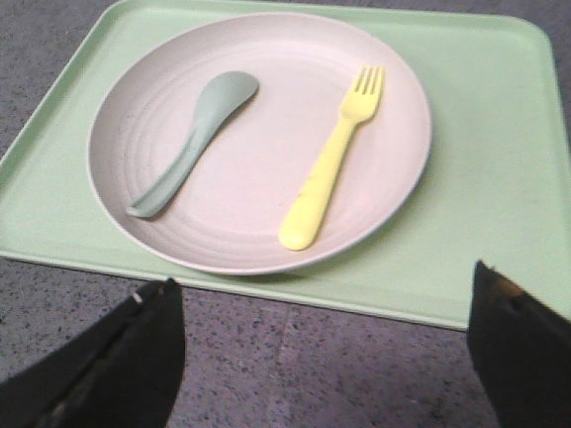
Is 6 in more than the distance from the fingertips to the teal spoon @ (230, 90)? no
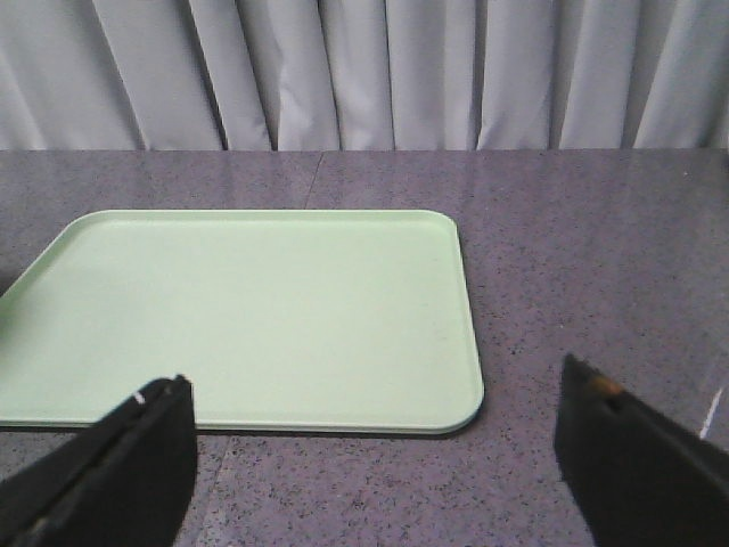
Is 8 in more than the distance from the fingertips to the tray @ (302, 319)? no
